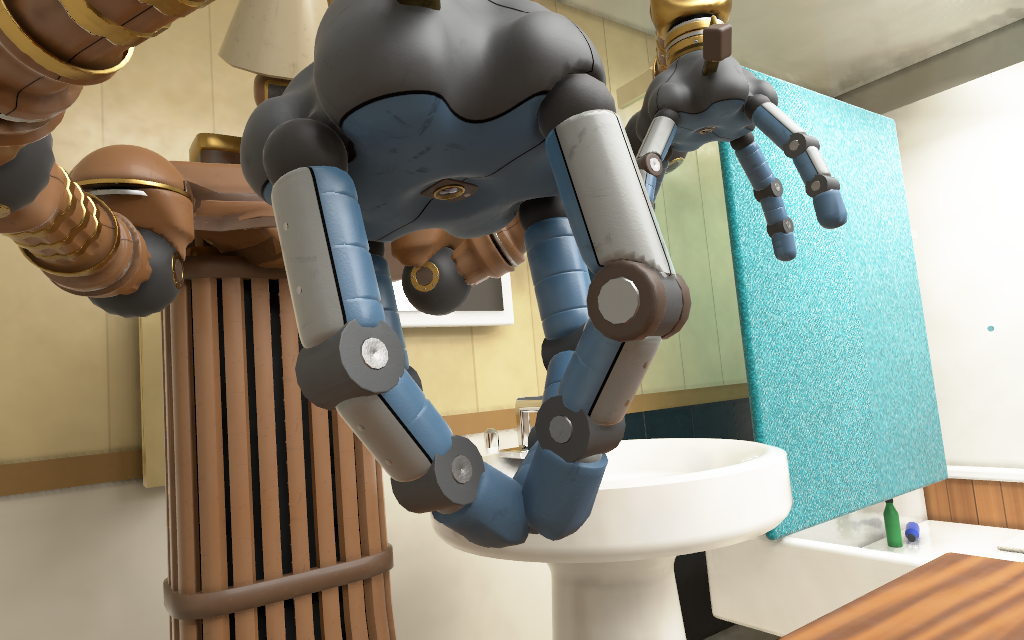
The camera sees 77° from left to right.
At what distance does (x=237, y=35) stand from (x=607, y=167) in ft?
3.35

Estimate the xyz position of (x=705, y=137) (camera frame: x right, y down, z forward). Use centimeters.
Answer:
(19.3, -18.2, 64.9)

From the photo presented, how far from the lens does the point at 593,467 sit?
0.19 m

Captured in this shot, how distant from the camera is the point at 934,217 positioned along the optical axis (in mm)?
3407

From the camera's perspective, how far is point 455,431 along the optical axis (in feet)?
7.10

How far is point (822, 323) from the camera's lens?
2549mm

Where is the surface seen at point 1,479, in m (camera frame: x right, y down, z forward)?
(-1.161, 0.363, 1.477)

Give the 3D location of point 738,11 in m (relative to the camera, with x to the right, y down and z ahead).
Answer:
(1.017, -1.385, 2.915)

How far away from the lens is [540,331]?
2437 millimetres

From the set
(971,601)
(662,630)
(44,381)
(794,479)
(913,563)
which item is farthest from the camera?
(794,479)

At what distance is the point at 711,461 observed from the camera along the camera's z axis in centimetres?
148.9

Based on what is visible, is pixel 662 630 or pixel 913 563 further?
pixel 913 563

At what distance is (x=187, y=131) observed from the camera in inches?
71.36

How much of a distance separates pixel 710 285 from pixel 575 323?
295.2 centimetres

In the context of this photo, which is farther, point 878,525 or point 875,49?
point 875,49

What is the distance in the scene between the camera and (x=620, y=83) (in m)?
2.88

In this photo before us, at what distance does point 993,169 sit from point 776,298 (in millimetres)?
1737

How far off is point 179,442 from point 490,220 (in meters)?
0.96

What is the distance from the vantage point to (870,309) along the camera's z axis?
9.135 feet

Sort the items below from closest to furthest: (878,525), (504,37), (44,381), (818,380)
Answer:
(504,37) < (44,381) < (818,380) < (878,525)

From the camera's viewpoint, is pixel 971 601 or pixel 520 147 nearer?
pixel 520 147

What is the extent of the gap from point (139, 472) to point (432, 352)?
899mm

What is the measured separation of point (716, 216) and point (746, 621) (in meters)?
1.79
